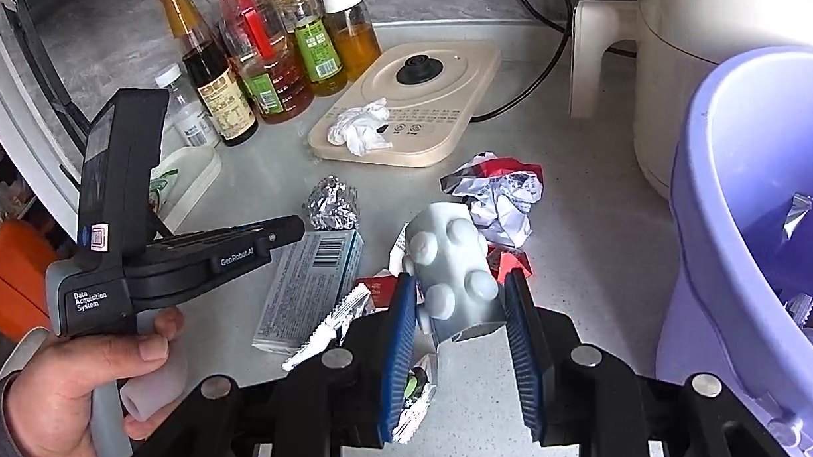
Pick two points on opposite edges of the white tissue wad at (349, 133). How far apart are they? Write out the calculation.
Actual size ≈ 5.9 cm
Edge pixels: (328, 140), (387, 122)
Size in pixels = sqrt((387 - 328)^2 + (140 - 122)^2) = 62 px
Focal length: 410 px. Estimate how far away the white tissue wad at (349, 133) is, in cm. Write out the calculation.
Depth = focal length * actual size / size in pixels = 410 * 5.9 / 62 = 39.0 cm
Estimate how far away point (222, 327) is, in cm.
28.8
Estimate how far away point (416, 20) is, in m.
0.538
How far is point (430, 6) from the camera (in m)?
0.514
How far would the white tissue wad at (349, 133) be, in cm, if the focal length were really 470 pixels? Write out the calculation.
Depth = focal length * actual size / size in pixels = 470 * 5.9 / 62 = 44.7 cm
